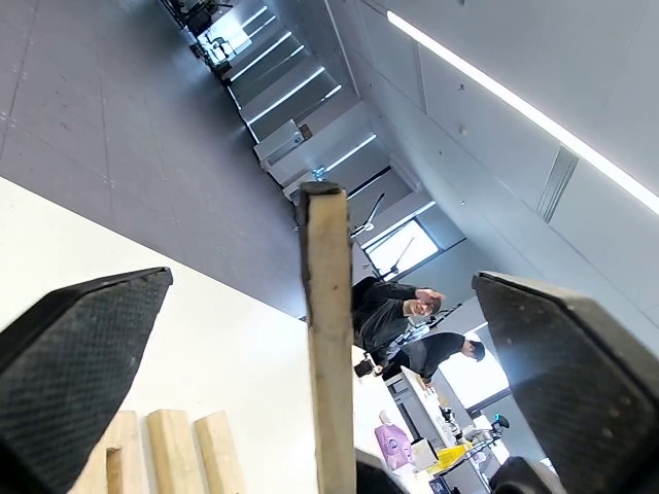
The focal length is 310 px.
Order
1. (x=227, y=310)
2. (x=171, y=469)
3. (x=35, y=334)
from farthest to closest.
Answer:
1. (x=227, y=310)
2. (x=171, y=469)
3. (x=35, y=334)

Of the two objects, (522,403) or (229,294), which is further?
(229,294)

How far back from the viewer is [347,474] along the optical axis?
0.07 meters

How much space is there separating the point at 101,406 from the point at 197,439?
1.113 ft

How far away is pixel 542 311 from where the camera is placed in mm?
64

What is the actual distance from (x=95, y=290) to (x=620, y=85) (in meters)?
2.53

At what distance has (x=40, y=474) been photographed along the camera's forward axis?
0.05m

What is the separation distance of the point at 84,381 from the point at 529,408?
0.09 metres

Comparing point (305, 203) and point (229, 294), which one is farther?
point (229, 294)

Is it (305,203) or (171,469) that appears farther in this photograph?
(171,469)

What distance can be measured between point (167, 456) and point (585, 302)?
347 mm

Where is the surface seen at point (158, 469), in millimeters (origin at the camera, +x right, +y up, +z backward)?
(-156, -190, -285)

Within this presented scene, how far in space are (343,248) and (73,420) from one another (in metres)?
0.06

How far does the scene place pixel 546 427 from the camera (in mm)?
62

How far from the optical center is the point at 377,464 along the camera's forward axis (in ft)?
0.51

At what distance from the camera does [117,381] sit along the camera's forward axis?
0.07 metres

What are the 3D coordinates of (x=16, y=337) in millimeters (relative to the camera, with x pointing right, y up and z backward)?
(-52, -12, -51)

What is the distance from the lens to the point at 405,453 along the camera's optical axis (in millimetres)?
850

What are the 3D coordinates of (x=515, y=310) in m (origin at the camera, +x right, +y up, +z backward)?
(0.043, -0.011, -0.073)

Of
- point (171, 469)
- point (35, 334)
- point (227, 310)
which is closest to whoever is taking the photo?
point (35, 334)

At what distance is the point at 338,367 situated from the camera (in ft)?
0.25

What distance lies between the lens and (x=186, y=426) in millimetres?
326

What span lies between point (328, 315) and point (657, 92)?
2.39m
